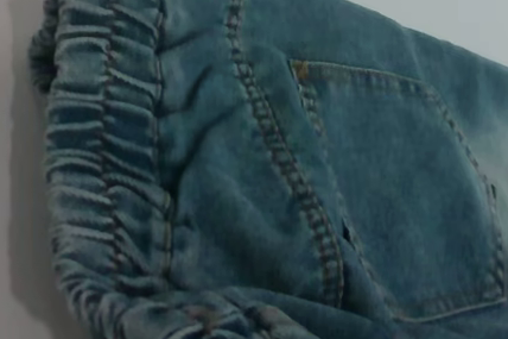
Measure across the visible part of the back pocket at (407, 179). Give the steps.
Physical size ≈ 12.2 cm
Edges: (375, 71), (448, 314)
Size in pixels = √((448 − 375)² + (314 − 71)²) = 254 px
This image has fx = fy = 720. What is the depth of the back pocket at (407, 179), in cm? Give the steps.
Depth = focal length × physical size ÷ size in pixels = 720 × 12.2 ÷ 254 = 34.6 cm
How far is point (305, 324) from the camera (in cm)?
24.5
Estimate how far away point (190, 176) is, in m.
0.26
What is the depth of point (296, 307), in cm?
24.7
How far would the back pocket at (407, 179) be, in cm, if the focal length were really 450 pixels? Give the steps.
Depth = focal length × physical size ÷ size in pixels = 450 × 12.2 ÷ 254 = 21.6 cm
